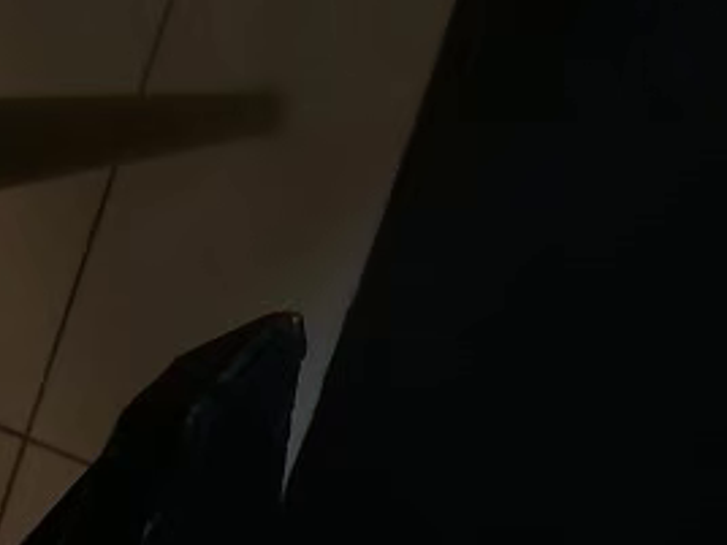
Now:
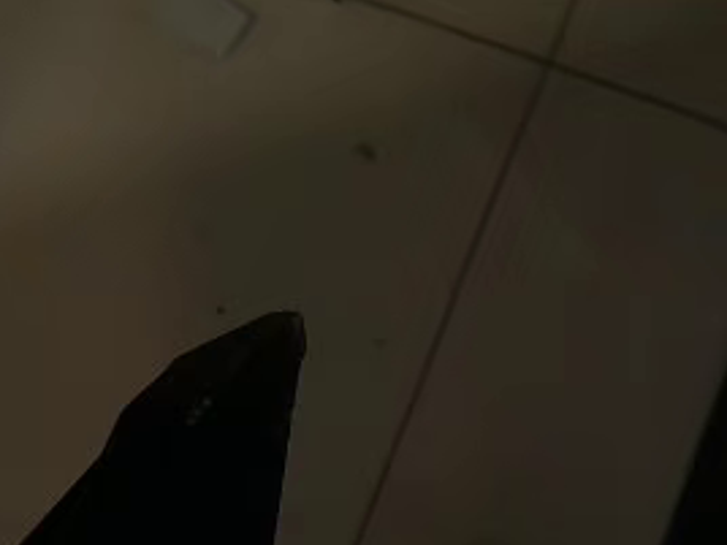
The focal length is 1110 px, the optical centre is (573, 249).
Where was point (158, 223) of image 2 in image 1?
out of view
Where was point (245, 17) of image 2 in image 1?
out of view
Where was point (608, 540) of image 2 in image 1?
[370, 71]
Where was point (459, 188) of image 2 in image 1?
out of view
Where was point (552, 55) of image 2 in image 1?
out of view
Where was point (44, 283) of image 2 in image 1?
out of view
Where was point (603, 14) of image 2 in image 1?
out of view
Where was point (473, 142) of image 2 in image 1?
out of view
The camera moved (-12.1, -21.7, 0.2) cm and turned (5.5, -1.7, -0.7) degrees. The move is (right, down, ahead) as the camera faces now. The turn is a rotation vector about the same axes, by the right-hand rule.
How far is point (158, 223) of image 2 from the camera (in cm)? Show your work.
Same point in image 1: out of view, so can't triangulate
Depth by eye ≈ 78.5 cm
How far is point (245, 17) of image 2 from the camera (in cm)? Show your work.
Same point in image 1: out of view, so can't triangulate
Depth by eye ≈ 77.4 cm
